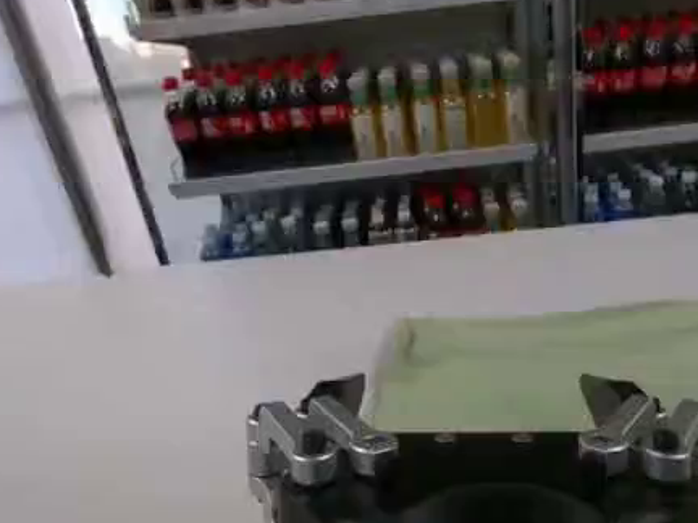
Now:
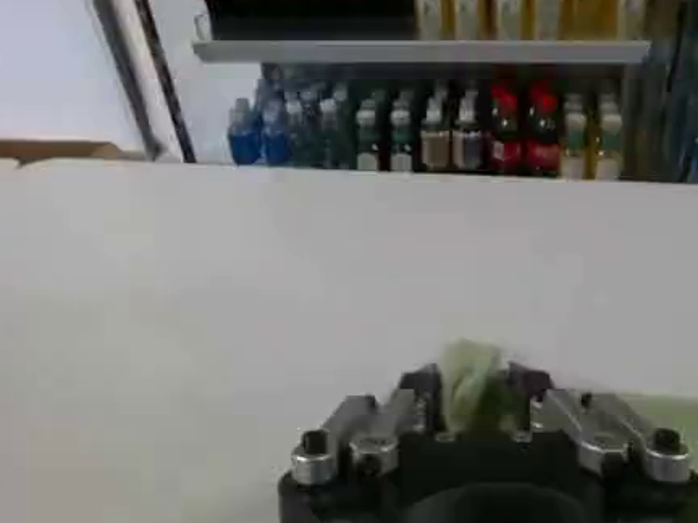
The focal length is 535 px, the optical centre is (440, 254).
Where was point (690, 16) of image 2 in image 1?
[560, 123]
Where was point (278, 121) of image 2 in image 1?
[246, 240]
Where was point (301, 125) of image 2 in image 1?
[266, 240]
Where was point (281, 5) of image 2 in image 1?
[244, 147]
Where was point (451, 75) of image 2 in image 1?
[387, 185]
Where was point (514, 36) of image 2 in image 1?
[433, 150]
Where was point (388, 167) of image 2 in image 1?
hidden
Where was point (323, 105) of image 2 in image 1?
[284, 222]
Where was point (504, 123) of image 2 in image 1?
[436, 217]
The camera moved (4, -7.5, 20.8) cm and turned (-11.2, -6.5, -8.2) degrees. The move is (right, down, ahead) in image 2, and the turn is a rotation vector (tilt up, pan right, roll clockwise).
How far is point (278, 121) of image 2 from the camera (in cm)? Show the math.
In image 1: (246, 240)
Lens distortion: small
With the camera's turn undone = (246, 240) rotated by (11.2, 6.5, 8.2) degrees = (319, 113)
Disparity in x = 319 - 278 = 41 px
Pixels from centre = 319 - 440 = -121 px
Depth = (focal length * move right - pixels from centre * move ahead) / disparity = (535 * 4 - (-121) * 20.8) / 41 = (2140 - (-2516.8)) / 41 = 4656.8 / 41 = 113.6 cm
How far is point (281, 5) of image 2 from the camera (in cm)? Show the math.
In image 1: (244, 147)
Lens distortion: small
With the camera's turn undone = (244, 147) rotated by (11.2, 6.5, 8.2) degrees = (325, 14)
Disparity in x = 325 - 281 = 44 px
Pixels from centre = 325 - 440 = -115 px
Depth = (focal length * move right - pixels from centre * move ahead) / disparity = (535 * 4 - (-115) * 20.8) / 44 = (2140 - (-2392)) / 44 = 4532 / 44 = 103.0 cm
